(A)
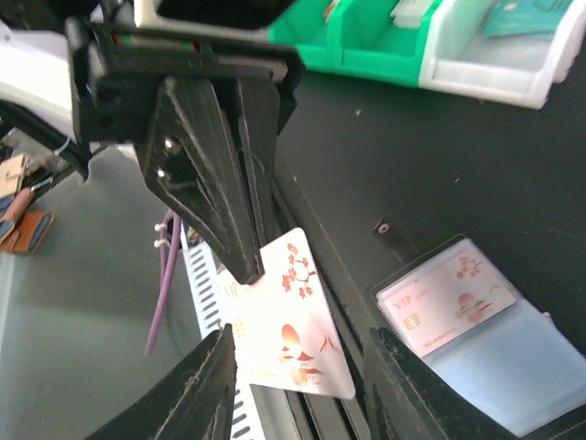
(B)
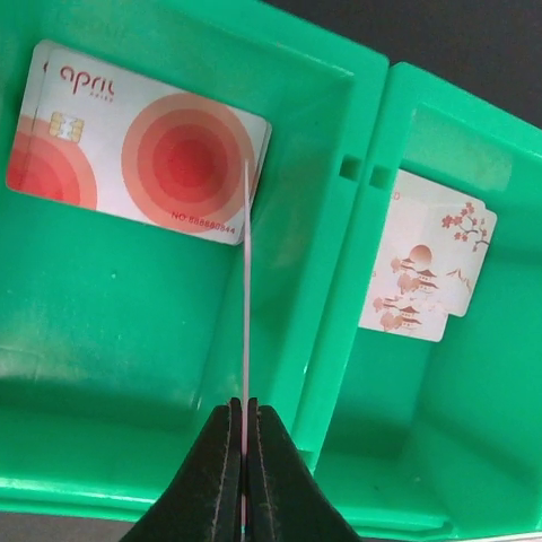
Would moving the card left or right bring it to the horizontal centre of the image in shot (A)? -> left
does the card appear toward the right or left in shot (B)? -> left
